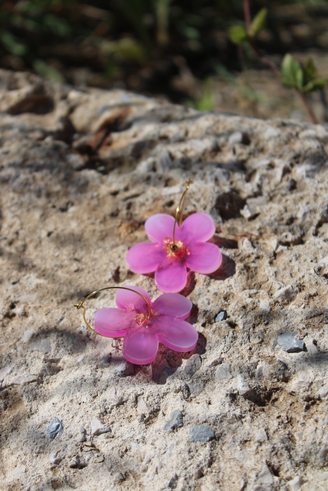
**Question:** How wide does the hand have to open to take the gold wire hoop @ [109, 288]?
(A) 4.9 centimeters
(B) 2.3 centimeters
**Answer:** B

**Question:** How far would I have to move to get from the pink petal @ [175, 334] to the pink flower earring @ [145, 322] in a straight line?
**Answer:** 1.2 centimeters.

**Question:** Whats the length of the pink flower earring @ [145, 322]
(A) 34.2 centimeters
(B) 4.2 centimeters
(C) 8.5 centimeters
(D) 17.0 centimeters
**Answer:** B

**Question:** Which one is deeper in the image, the pink flower earring @ [145, 322] or the red plant stem @ [308, 107]?
(A) the red plant stem
(B) the pink flower earring
**Answer:** A

